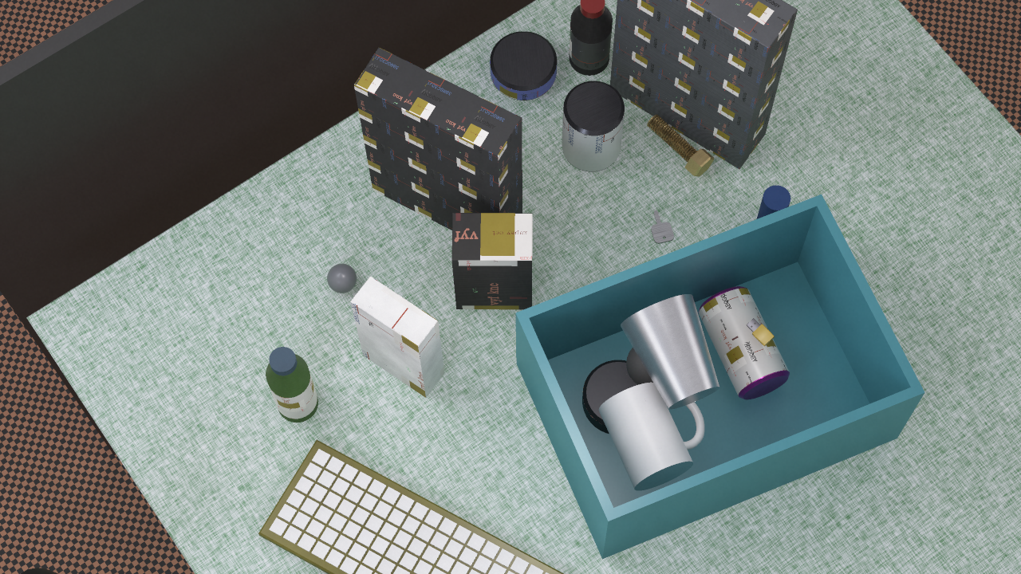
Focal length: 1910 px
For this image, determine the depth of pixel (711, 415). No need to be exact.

About 2.3 m.

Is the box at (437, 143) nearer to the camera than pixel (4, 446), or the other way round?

The box at (437, 143), it seems.

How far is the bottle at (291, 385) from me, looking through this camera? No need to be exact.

Around 2.2 m.

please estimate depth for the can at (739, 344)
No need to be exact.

The can at (739, 344) sits about 2.2 m away.

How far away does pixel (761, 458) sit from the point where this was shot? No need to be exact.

Approximately 2.1 m.

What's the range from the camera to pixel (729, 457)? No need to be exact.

Somewhere near 2.3 m.

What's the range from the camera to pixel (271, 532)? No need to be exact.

I'd estimate 2.2 m.

